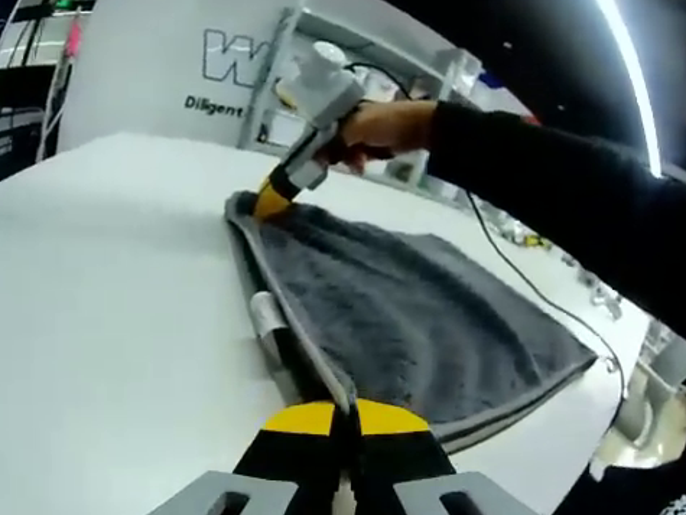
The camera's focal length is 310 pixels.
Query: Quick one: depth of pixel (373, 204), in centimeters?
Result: 71.9 centimeters.
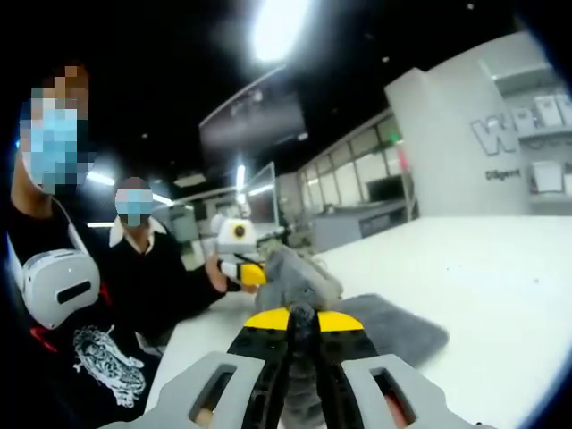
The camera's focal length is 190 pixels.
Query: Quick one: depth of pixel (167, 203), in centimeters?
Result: 402.3 centimeters.
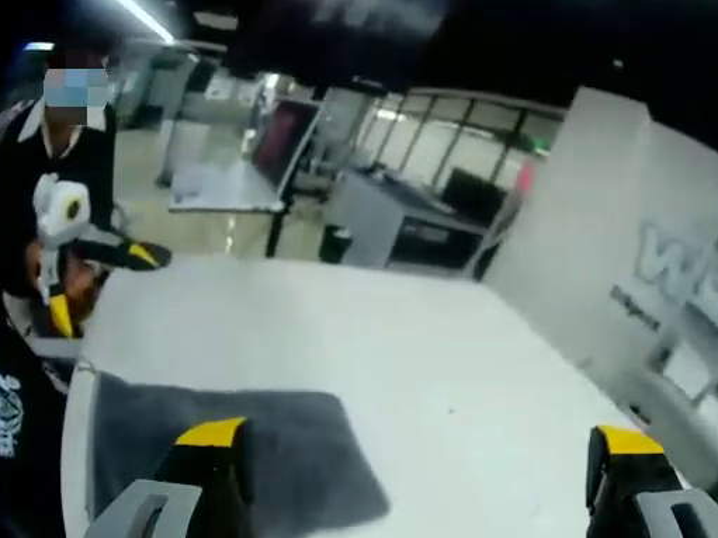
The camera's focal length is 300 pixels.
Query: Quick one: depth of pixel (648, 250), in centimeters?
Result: 150.3 centimeters.
